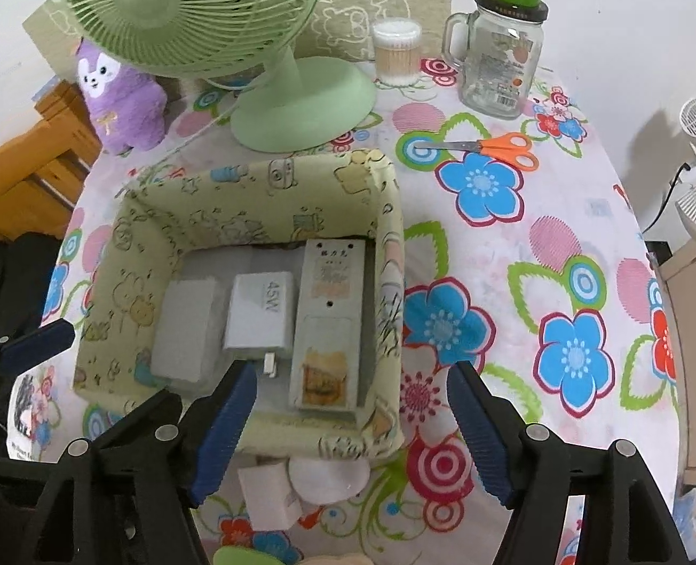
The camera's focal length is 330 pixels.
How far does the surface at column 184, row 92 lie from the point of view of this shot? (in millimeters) Its depth is about 398mm.
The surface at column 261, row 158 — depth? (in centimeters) I'd estimate 32.1cm.
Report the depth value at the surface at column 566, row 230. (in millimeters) The depth is 245mm.
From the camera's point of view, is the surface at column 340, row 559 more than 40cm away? nope
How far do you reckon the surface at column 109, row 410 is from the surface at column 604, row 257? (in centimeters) I get 38.9cm.
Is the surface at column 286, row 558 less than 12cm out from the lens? nope
